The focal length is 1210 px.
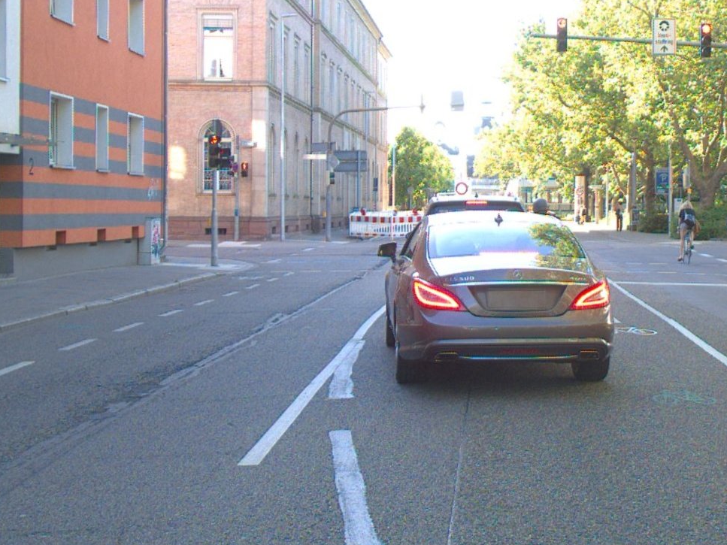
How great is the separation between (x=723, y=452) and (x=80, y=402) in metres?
5.20

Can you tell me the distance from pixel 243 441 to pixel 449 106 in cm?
4448

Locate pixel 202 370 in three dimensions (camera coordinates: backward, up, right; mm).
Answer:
(-11908, -886, -1512)

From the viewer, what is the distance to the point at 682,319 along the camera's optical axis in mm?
16319

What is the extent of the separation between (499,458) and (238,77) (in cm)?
4248

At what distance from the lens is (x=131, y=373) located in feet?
38.7

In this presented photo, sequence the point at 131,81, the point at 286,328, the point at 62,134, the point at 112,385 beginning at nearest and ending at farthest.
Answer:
the point at 112,385 < the point at 286,328 < the point at 62,134 < the point at 131,81

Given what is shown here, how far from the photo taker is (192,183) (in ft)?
162

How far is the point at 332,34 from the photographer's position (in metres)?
66.6

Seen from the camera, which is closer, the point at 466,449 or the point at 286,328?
the point at 466,449

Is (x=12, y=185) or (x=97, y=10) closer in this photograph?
(x=12, y=185)

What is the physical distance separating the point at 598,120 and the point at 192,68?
30.5 meters

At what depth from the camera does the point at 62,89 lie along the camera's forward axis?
24.6 metres

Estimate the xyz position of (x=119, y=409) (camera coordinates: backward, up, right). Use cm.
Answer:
(-973, -99, -186)

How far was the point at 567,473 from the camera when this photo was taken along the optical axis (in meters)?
7.10

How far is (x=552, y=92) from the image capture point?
241ft

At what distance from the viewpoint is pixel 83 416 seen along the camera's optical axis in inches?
374

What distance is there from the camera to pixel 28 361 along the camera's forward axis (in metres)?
12.8

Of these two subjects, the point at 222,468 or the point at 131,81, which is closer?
the point at 222,468

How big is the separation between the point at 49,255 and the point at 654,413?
17.7m

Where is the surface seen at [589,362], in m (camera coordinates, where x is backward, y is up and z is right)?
(-10.20, -0.73, 1.91)

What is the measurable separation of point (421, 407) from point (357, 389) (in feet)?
3.38

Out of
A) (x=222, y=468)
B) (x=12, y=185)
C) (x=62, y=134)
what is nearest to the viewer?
(x=222, y=468)
